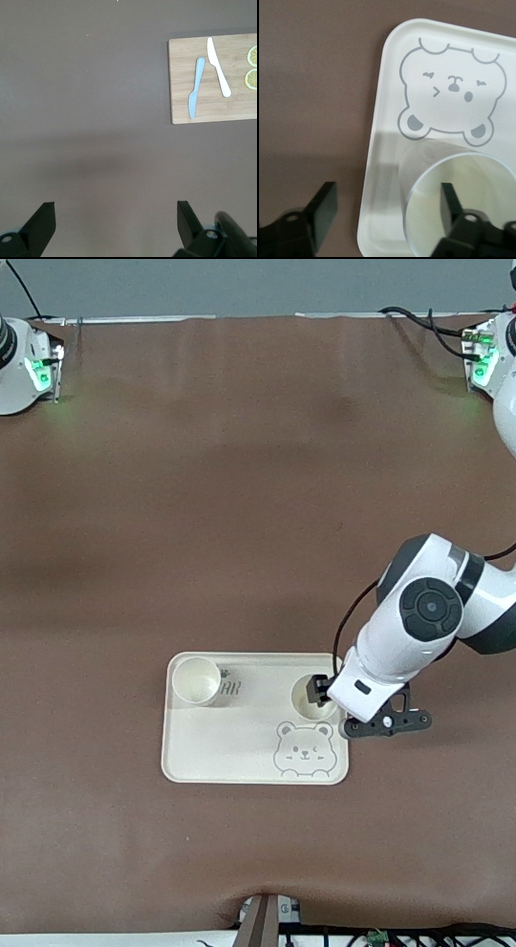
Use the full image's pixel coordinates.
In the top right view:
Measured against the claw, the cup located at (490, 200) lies right.
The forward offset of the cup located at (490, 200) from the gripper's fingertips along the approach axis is 2.2 centimeters.
